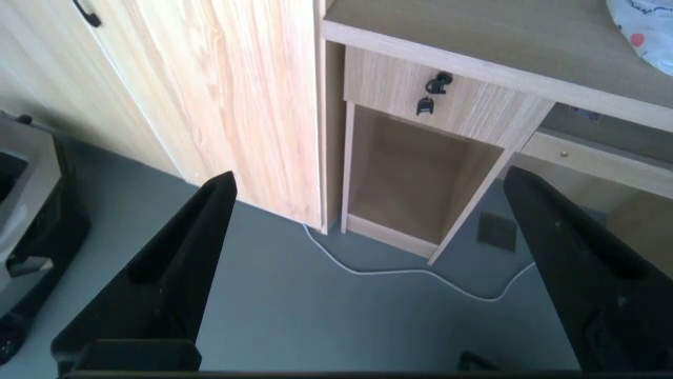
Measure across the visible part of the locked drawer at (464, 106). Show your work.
Physical size ≈ 28.1 cm
Edges: (345, 74), (536, 126)
Size in the image = √((536 - 345)² + (126 - 74)²) = 198 px
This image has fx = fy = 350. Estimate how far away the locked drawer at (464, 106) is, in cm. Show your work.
Depth = focal length × physical size / size in the image = 350 × 28.1 / 198 = 49.7 cm
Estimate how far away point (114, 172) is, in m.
1.157
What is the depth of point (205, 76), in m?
0.595
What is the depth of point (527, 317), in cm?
94.9
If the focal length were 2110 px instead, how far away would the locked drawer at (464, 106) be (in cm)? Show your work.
Depth = focal length × physical size / size in the image = 2110 × 28.1 / 198 = 299.4 cm
